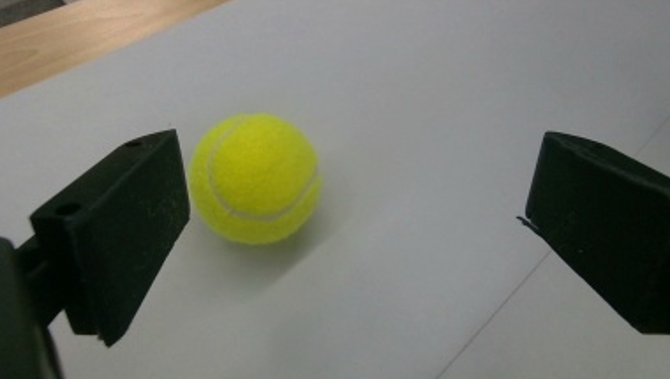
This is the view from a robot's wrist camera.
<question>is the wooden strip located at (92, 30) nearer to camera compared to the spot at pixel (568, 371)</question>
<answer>No.</answer>
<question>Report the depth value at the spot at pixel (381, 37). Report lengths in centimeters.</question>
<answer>About 30.4 cm.</answer>
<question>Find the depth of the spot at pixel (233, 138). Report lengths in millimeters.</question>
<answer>The depth is 172 mm.</answer>
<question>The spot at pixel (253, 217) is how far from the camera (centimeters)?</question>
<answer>Approximately 17.2 cm.</answer>
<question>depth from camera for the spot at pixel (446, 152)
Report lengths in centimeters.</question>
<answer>I'd estimate 25.5 cm.</answer>
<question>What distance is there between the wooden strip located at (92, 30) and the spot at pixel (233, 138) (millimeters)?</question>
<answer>They're about 238 mm apart.</answer>
